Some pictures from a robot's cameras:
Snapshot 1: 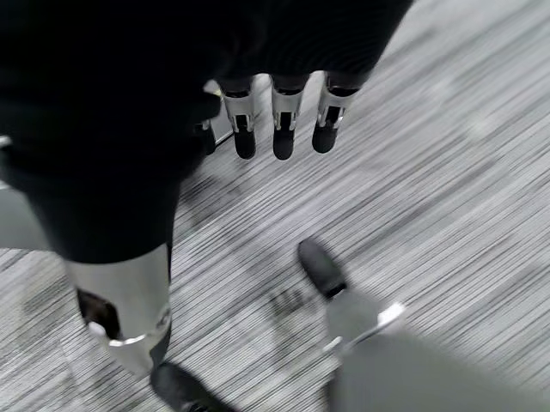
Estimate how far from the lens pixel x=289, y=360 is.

Approx. 18.6 in.

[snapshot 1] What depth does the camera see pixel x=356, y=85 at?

Approx. 2.9 in.

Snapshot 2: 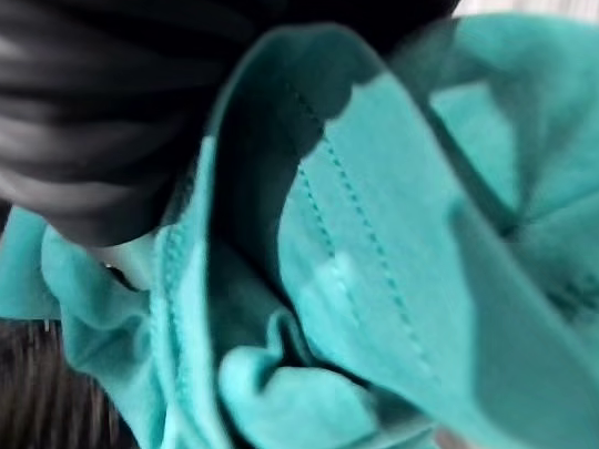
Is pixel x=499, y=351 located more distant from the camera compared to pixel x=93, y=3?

Yep.

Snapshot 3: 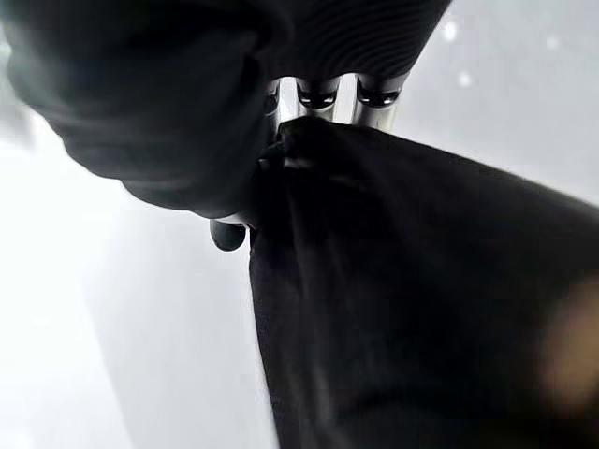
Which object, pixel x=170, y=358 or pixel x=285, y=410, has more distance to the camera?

Pixel x=170, y=358.

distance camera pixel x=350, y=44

Approx. 2.6 in.

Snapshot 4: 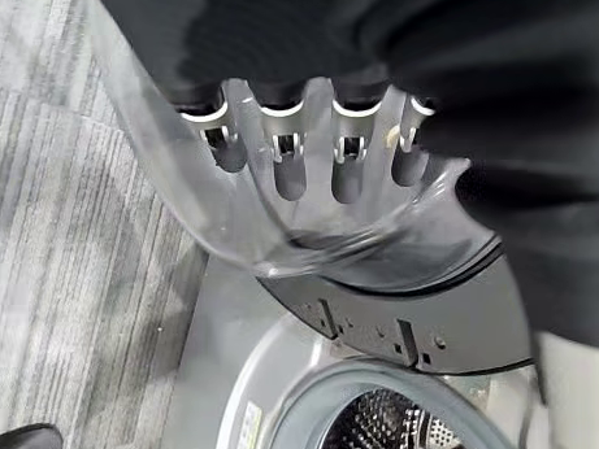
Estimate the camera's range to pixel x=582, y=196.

Approx. 1.8 in.

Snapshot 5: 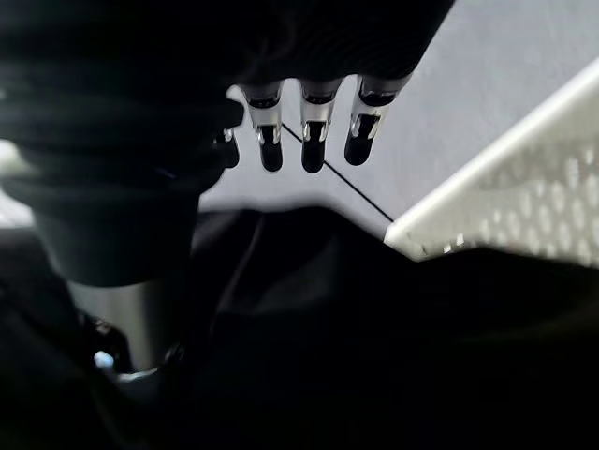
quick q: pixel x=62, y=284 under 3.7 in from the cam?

Nope.

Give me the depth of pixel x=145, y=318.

Approx. 2.7 in.

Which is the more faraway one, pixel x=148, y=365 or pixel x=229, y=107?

Pixel x=148, y=365.

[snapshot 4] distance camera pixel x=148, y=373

Approx. 24.4 in.

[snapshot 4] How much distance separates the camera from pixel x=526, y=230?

Approx. 2.0 in.

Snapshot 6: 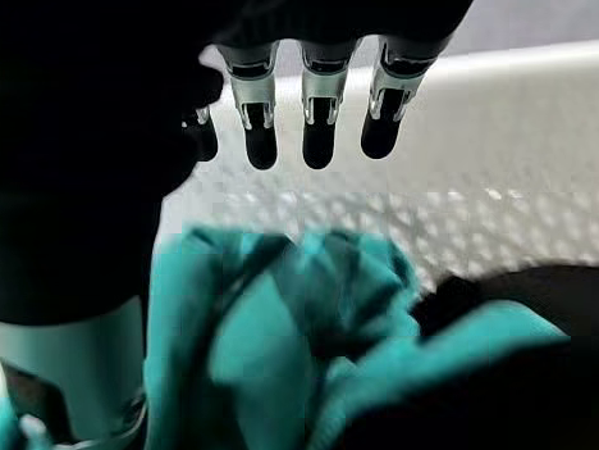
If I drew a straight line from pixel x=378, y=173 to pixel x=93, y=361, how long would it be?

Approx. 7.1 in.

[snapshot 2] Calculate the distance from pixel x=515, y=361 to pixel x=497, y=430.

Approx. 0.5 in.

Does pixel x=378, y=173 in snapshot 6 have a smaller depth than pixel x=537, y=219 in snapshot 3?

Nope.

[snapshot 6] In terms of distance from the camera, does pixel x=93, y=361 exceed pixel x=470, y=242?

Nope.

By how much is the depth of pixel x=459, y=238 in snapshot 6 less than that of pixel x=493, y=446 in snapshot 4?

1.9 in.

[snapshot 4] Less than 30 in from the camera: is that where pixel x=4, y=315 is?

Yep.

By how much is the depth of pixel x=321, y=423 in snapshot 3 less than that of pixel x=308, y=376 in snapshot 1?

15.7 in.

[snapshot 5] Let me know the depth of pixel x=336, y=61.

Approx. 2.5 in.

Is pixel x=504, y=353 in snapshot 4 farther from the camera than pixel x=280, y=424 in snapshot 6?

Yep.

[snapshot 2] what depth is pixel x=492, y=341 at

Approx. 2.6 in.

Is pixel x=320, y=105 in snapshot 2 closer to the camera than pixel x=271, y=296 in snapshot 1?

Yep.

